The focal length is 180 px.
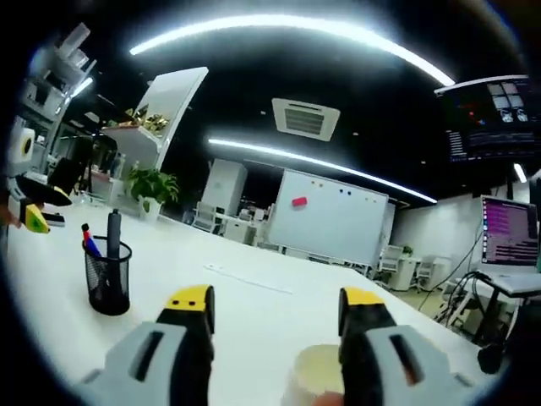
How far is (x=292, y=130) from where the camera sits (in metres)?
2.896

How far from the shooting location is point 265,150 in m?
4.185

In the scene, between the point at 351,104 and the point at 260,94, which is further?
the point at 260,94

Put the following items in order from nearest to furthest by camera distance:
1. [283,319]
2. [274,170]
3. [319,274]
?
[283,319]
[319,274]
[274,170]

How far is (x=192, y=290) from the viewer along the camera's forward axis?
90 mm

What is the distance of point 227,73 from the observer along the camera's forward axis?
6.530 ft

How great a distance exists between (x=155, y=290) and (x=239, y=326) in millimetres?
186

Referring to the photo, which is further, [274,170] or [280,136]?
[274,170]

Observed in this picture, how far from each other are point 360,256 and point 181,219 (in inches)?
202.65

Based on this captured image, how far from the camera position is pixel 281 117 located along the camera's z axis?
2.552m

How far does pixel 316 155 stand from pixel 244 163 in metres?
2.711

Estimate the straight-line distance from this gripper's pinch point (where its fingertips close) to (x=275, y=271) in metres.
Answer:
0.590

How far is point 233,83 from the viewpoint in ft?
7.194

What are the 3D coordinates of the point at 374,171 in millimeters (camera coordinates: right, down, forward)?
(2333, -780, 3844)

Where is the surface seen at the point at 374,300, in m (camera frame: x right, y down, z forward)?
(0.052, 0.053, 0.076)

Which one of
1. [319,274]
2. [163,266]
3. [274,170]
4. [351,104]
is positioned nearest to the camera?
[163,266]

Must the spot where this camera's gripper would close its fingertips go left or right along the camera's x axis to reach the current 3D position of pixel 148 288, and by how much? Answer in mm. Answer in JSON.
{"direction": "left", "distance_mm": 275}

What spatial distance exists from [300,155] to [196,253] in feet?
12.528

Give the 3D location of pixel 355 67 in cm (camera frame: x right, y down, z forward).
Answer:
(87.8, -154.3, 144.0)

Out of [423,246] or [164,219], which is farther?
[423,246]

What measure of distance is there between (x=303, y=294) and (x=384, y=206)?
45.00 inches

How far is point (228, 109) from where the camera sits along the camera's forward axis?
2.908 metres

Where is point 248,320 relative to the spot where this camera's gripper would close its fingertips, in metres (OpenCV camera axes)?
(-0.069, 0.170, 0.160)

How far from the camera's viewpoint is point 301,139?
351.6 centimetres

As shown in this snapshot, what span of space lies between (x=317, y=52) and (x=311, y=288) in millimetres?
2156

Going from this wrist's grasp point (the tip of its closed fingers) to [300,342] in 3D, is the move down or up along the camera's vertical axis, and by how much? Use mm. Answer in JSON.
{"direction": "down", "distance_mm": 189}

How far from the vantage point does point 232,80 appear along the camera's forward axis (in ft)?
7.018
